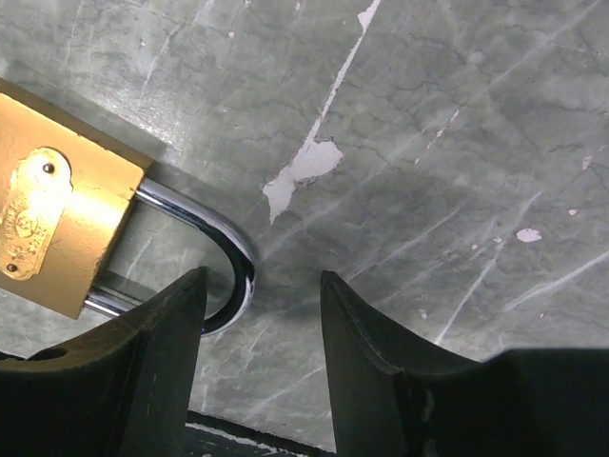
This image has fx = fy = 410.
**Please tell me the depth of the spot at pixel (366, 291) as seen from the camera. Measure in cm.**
15.6 cm

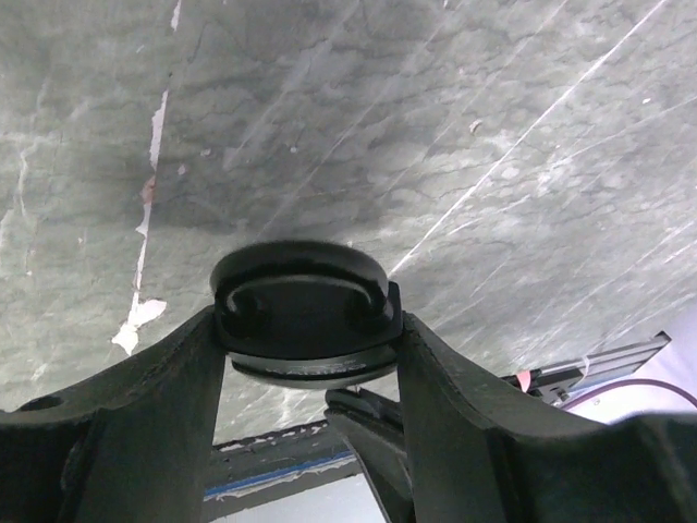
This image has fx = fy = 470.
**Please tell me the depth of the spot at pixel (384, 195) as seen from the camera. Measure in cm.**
19.0 cm

